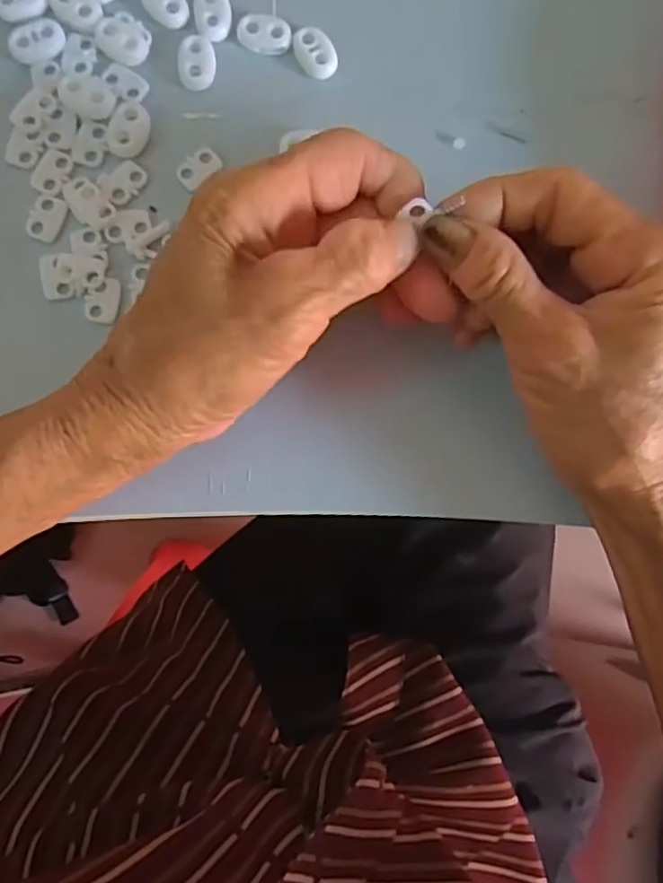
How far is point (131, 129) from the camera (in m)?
0.261
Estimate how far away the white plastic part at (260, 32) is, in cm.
27.2
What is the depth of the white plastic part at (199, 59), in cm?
26.9
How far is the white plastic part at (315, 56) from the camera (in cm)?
27.2
